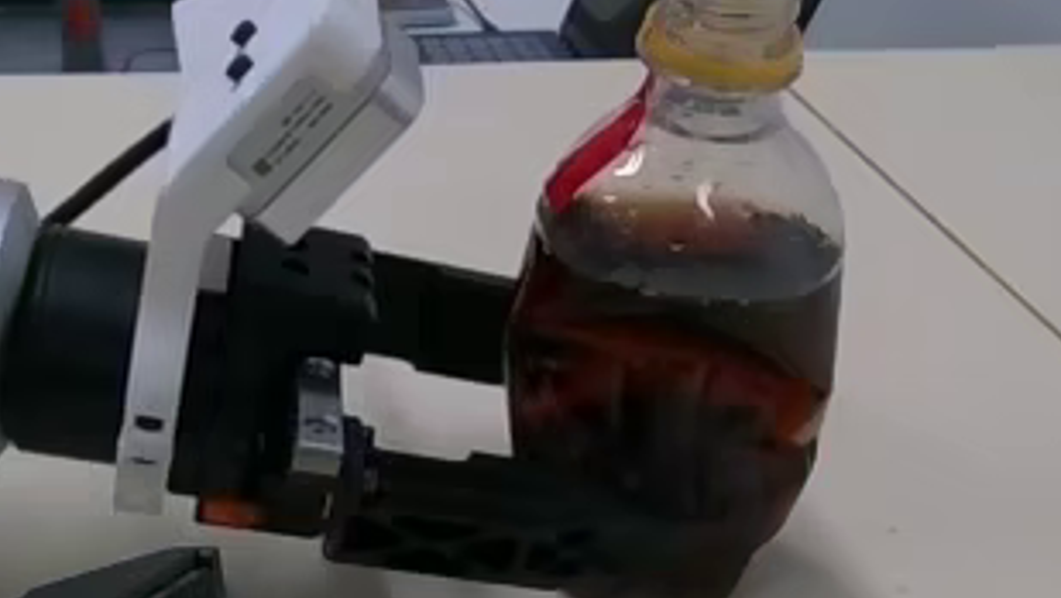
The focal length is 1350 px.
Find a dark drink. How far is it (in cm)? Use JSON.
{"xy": [674, 331], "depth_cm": 26.8}
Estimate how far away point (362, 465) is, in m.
0.261
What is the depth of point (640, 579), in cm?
29.9
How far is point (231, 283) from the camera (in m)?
0.250
